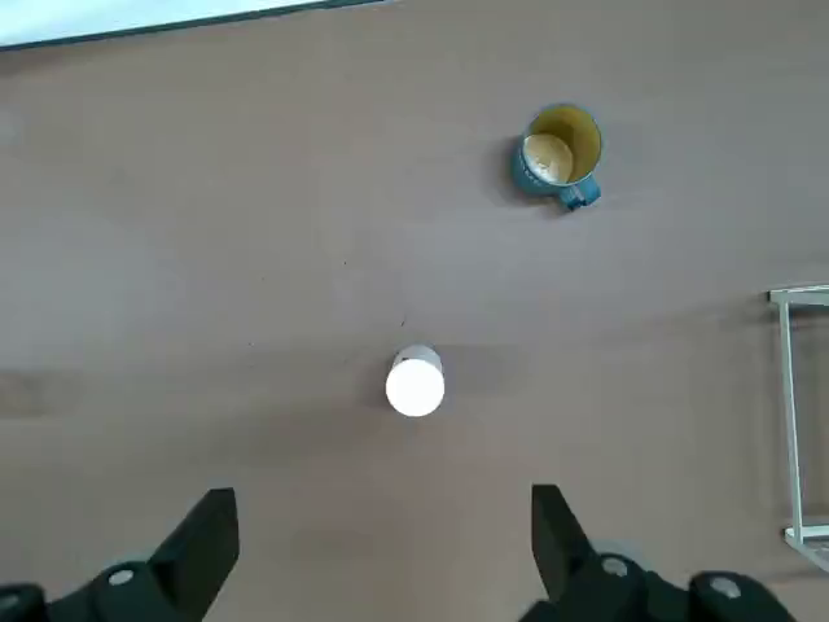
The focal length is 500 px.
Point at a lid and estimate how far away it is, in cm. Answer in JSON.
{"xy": [415, 384], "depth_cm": 49.3}
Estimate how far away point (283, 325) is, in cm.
60.5
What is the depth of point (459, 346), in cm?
60.0
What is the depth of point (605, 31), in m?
0.568
